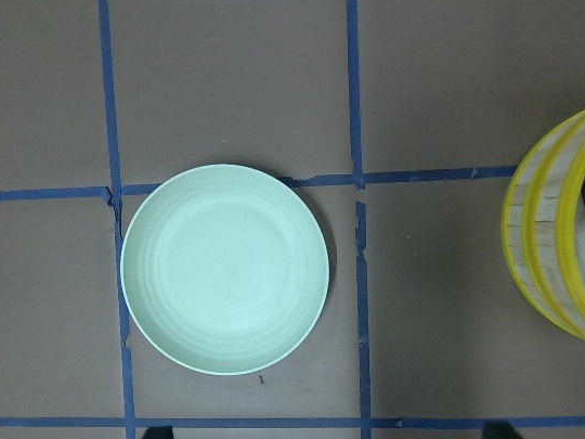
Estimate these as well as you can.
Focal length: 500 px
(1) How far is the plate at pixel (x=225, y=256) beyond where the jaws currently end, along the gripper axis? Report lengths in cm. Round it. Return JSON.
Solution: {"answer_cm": 34}
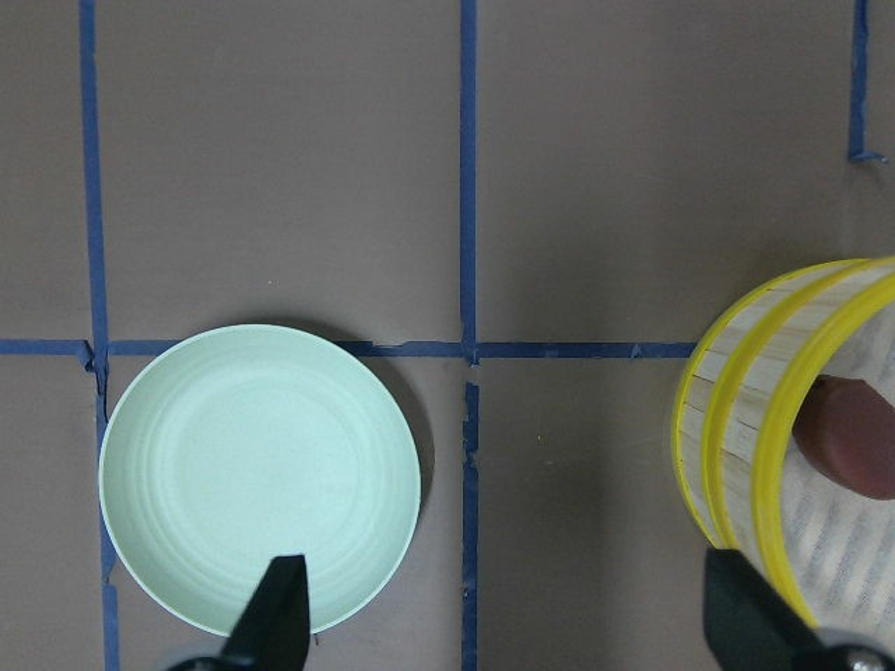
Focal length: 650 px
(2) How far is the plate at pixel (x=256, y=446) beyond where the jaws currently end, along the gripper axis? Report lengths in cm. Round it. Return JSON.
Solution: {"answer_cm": 26}
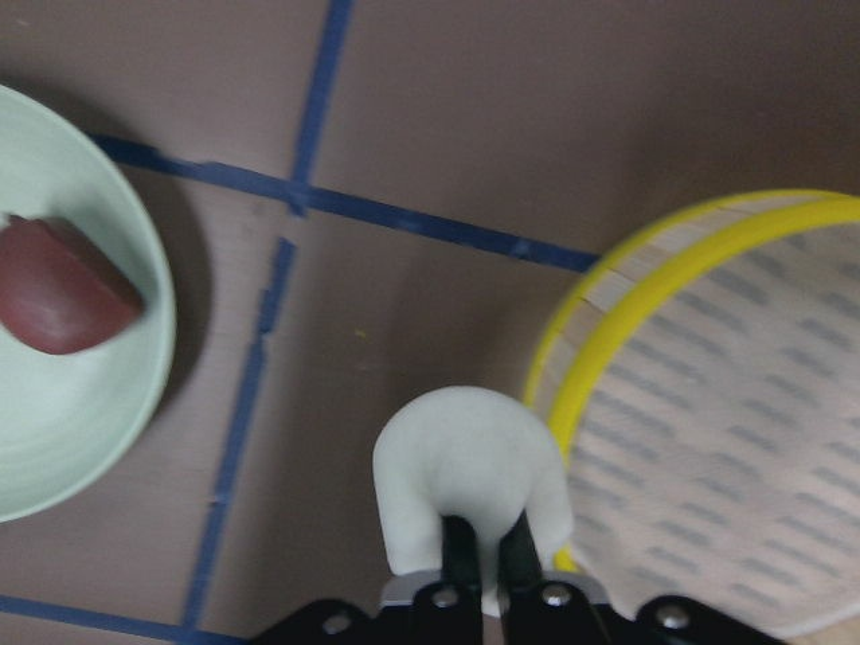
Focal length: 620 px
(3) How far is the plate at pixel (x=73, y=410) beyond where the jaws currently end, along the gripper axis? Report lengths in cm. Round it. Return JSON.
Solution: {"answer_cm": 13}
